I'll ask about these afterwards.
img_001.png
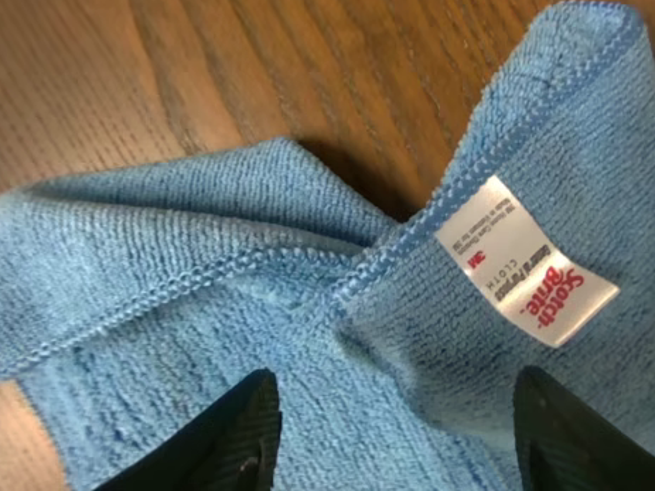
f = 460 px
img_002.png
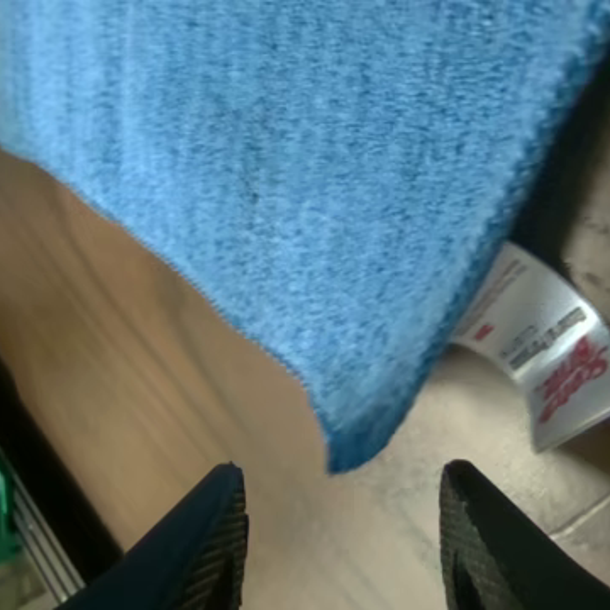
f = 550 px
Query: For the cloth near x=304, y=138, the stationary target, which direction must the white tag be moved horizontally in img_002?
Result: left
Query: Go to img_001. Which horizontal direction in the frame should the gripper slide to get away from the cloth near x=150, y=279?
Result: right
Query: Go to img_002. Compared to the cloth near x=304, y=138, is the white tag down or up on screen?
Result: down
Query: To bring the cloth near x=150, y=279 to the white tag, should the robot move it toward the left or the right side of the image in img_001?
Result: right
